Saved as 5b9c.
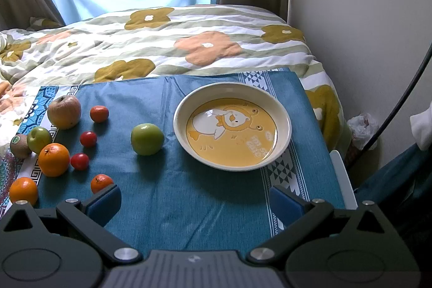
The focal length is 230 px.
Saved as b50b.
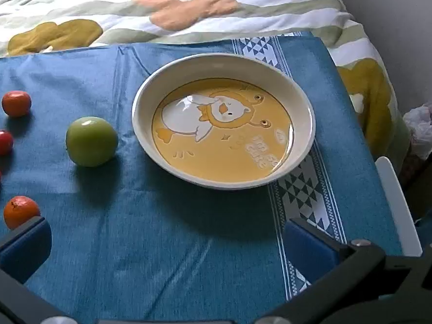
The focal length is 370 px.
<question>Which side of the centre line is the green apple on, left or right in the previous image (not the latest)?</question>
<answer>left</answer>
